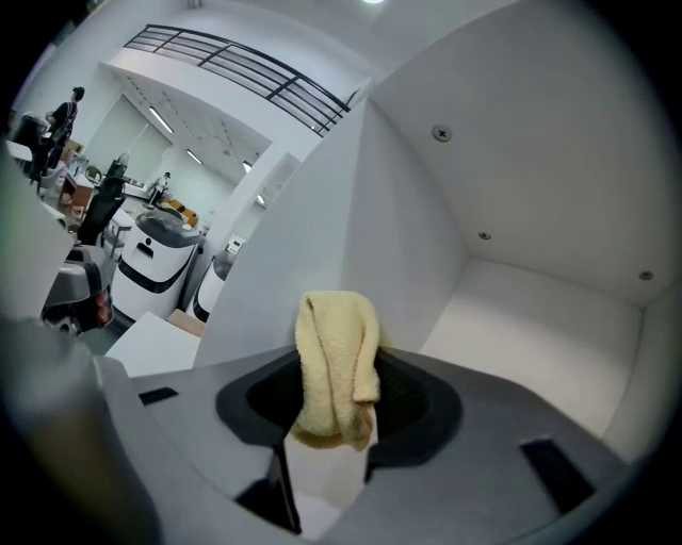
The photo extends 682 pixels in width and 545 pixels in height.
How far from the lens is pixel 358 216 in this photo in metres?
0.109

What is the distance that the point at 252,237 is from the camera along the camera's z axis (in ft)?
0.274

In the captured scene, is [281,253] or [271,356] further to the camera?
[281,253]

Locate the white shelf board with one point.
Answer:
[533,341]

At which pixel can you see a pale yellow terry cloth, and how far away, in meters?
[339,341], 0.080 meters

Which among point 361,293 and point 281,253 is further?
point 361,293

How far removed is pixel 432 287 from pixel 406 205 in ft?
0.321

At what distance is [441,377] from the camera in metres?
0.048

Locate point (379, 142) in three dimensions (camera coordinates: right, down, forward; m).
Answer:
(0.029, -0.096, 0.101)

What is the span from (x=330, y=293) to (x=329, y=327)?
0.069 ft

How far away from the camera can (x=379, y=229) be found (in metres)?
0.119

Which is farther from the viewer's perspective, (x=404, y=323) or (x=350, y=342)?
(x=404, y=323)

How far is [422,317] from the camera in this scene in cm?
17.3

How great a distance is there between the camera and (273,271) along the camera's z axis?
9.3 centimetres

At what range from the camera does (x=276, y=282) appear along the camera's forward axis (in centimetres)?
9.6

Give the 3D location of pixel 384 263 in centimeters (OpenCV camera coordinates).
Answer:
(3.4, -0.5, 12.9)

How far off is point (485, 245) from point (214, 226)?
2.076 metres

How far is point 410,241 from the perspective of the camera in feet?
0.446

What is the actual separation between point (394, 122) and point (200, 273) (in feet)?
6.680
